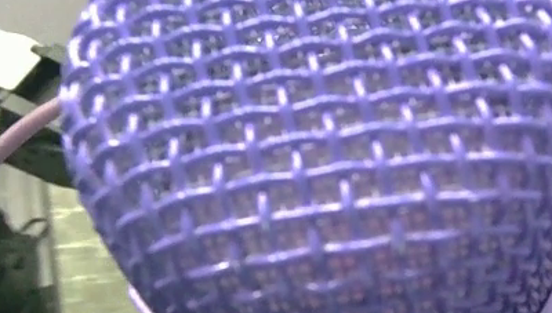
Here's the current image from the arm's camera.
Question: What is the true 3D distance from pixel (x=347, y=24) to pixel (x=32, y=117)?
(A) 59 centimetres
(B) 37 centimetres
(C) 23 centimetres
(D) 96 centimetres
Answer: B

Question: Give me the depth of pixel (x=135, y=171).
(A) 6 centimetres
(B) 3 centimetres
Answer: A

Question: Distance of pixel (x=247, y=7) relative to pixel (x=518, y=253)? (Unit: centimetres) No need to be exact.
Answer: 4 centimetres

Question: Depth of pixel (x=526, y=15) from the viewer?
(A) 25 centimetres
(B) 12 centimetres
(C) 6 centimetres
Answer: C

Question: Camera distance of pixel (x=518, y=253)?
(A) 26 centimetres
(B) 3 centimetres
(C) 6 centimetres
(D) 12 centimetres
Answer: C

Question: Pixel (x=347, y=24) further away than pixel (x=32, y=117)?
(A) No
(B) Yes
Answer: A

